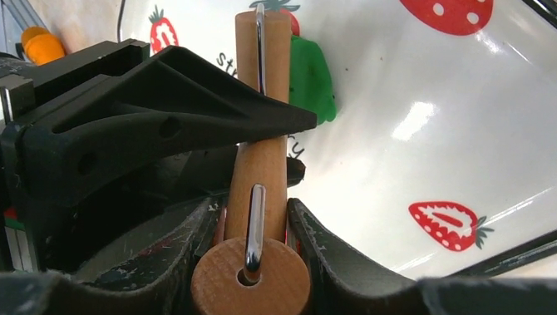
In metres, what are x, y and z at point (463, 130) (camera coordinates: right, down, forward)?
(0.096, -0.014, 0.191)

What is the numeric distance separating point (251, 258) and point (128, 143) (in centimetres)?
5.8

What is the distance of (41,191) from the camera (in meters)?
0.097

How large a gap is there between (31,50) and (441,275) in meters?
0.565

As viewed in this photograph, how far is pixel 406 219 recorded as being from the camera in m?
0.230

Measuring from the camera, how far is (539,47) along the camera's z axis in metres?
0.160

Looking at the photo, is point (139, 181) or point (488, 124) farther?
point (488, 124)

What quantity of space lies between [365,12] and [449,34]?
0.157 feet

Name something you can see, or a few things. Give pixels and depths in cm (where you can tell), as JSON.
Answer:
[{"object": "dough", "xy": [312, 78], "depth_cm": 23.6}, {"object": "wooden roller", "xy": [248, 287]}]

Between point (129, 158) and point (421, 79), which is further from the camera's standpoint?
point (421, 79)

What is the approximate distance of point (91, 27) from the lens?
1.430ft

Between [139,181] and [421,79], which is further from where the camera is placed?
[421,79]

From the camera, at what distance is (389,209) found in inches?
9.30

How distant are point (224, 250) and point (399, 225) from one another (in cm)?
17.4

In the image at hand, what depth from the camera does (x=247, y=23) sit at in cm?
17.0

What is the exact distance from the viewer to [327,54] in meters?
0.229

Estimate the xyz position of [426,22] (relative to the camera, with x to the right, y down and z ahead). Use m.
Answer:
(0.075, -0.069, 0.186)

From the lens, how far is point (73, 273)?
0.402ft
